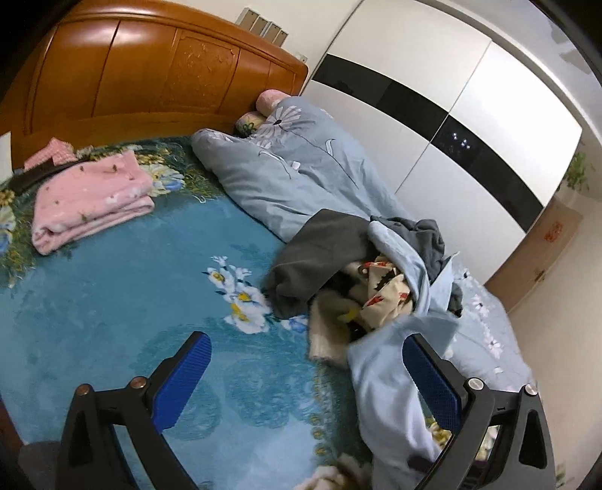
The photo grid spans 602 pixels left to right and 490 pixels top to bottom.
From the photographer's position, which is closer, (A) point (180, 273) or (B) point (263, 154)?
(A) point (180, 273)

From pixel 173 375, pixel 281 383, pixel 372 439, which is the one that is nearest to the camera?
pixel 173 375

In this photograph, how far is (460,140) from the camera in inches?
49.98

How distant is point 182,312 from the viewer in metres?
0.350

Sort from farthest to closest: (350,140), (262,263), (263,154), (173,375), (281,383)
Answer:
(350,140) → (263,154) → (262,263) → (281,383) → (173,375)

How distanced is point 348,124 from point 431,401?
1.972 metres

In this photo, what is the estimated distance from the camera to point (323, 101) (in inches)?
64.03

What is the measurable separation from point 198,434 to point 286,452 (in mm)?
125

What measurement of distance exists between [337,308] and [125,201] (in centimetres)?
52.6

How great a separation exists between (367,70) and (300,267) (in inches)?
73.93

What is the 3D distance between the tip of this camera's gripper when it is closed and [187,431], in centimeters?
25.6

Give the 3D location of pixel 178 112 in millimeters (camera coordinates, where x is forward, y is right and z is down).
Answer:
(771, -573, -672)

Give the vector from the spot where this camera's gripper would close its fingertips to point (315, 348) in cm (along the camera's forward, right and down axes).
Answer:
(27.5, 2.1, 12.9)

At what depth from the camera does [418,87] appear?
1.240 m

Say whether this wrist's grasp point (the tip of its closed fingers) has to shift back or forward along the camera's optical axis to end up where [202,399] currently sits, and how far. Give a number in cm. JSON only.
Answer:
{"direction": "forward", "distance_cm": 12.7}

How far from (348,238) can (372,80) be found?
67.75 inches

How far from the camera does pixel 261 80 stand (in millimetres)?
1025

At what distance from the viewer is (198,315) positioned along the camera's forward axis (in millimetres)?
362

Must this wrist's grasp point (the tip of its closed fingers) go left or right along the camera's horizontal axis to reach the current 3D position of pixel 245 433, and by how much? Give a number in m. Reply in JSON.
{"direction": "left", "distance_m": 0.080}

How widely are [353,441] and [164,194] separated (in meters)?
0.731

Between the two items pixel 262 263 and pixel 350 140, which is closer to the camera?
pixel 262 263

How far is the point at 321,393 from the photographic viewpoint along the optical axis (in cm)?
34.8

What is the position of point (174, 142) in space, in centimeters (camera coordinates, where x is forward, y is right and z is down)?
(79.8, -57.0, -51.7)

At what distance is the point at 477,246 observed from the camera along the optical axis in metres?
1.488

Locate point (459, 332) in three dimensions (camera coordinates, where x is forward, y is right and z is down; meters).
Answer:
(0.600, 0.504, 0.233)

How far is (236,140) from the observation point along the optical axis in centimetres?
72.3

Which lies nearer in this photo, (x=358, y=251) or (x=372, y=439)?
(x=372, y=439)
